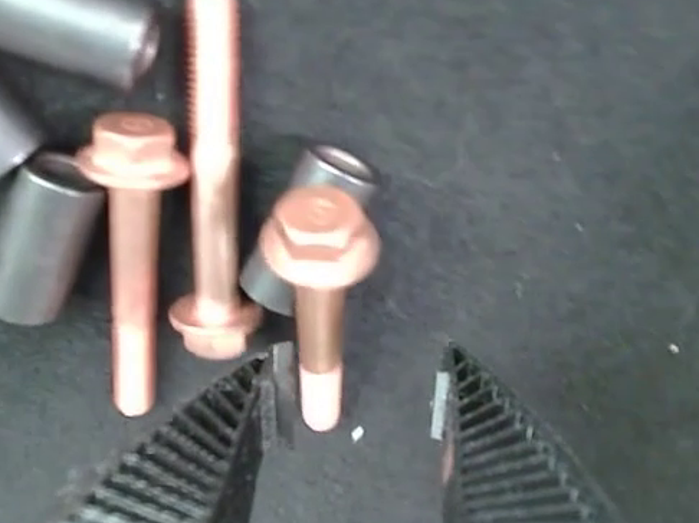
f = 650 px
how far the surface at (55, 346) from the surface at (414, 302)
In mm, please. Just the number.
87
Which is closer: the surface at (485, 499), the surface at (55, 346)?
surface at (485, 499)
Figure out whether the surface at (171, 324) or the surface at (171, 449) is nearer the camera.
surface at (171, 449)
